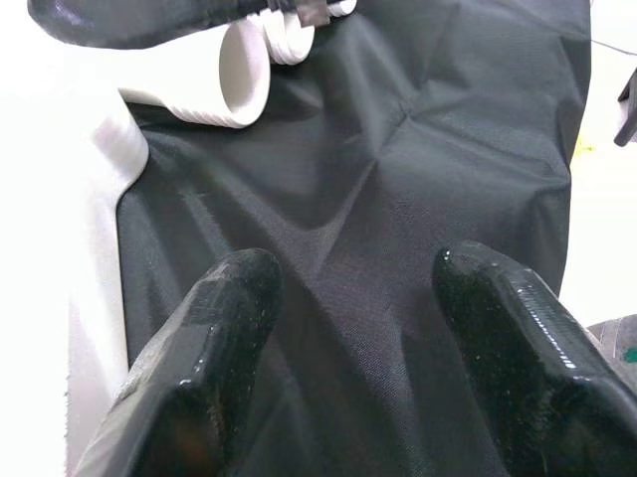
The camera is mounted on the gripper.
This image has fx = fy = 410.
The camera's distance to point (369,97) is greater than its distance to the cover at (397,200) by 37 mm.
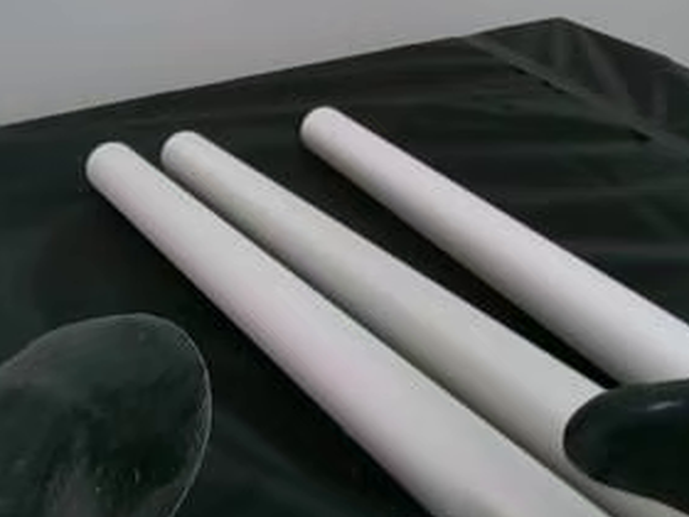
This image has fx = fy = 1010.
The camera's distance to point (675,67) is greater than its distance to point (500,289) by 305 mm.
